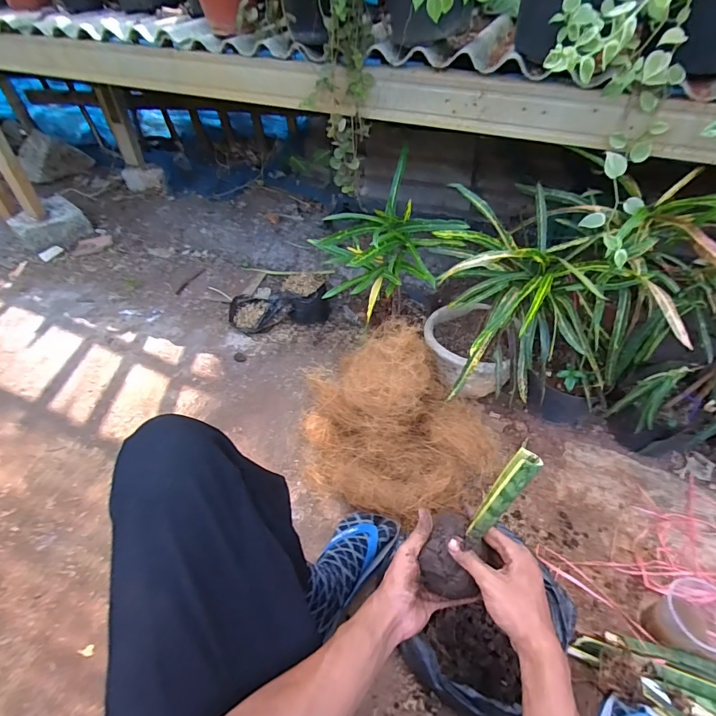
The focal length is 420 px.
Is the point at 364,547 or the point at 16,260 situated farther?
the point at 16,260

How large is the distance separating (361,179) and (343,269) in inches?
14.88

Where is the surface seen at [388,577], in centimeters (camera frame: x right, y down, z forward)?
(3.4, 24.7, 46.8)

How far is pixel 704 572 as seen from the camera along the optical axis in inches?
28.06

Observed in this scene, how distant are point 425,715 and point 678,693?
0.372 metres

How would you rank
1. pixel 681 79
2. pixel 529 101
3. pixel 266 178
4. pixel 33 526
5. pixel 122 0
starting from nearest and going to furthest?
pixel 681 79 < pixel 529 101 < pixel 33 526 < pixel 122 0 < pixel 266 178

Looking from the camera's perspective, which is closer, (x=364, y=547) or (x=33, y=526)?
(x=364, y=547)

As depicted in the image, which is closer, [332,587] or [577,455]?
[332,587]

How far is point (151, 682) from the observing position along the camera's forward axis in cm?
33.5

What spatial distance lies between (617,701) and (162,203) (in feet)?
6.173

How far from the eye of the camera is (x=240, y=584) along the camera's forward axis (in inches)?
14.80

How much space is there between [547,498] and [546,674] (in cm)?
51.1

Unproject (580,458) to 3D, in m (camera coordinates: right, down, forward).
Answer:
(0.468, 0.212, 0.875)

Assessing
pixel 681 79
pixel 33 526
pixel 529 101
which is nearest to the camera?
pixel 681 79

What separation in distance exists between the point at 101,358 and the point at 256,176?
103.5 cm

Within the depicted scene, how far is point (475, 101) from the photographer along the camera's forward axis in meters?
0.687

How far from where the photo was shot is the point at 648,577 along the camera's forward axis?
709 millimetres

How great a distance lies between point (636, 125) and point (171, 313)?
1.142 metres

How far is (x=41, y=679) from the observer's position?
2.115ft

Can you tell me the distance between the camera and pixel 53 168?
1.773 metres

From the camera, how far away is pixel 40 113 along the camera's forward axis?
203.0 cm

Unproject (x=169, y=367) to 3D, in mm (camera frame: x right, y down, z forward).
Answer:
(-478, 24, 1057)

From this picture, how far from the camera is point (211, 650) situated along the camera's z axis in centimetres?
35.0
